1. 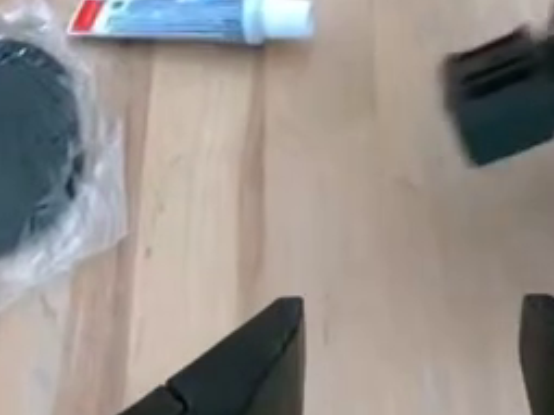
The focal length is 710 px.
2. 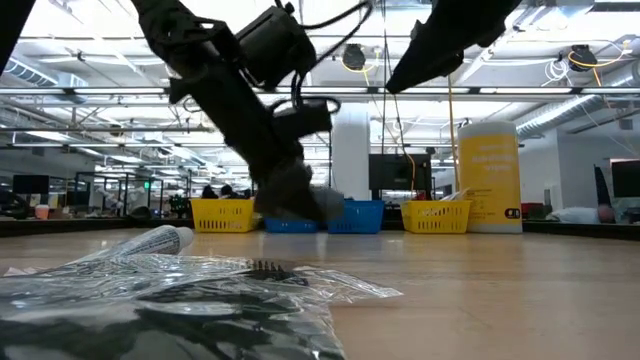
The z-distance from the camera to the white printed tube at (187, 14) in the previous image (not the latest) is 295 millimeters.
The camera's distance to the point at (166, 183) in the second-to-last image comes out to 279 millimeters.
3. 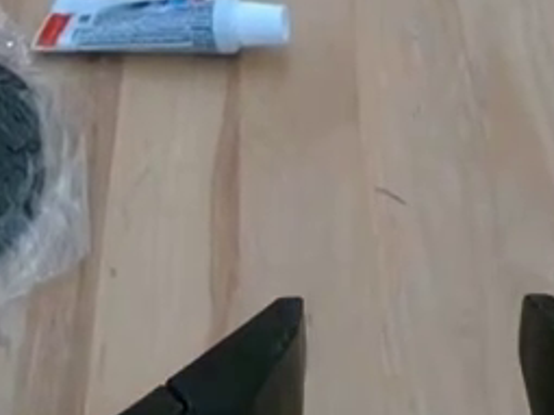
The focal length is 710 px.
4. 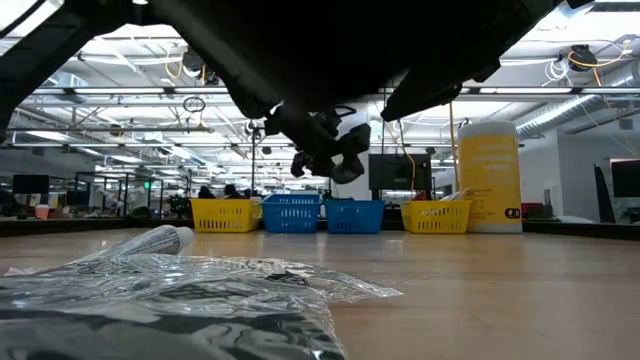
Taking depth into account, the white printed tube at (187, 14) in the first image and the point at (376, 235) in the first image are 121 millimeters apart.
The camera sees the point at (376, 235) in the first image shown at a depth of 267 millimeters.
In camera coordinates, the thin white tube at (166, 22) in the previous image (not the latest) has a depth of 281 millimeters.
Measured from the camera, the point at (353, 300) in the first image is 256 millimeters away.
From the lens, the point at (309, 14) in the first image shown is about 293 millimeters away.
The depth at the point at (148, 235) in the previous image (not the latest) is 254 millimeters.
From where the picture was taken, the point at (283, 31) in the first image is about 293 millimeters away.
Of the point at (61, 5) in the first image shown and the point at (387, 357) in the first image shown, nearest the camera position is the point at (387, 357) in the first image shown.
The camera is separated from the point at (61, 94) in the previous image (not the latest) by 285 millimeters.
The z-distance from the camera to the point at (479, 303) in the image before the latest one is 233 millimeters.
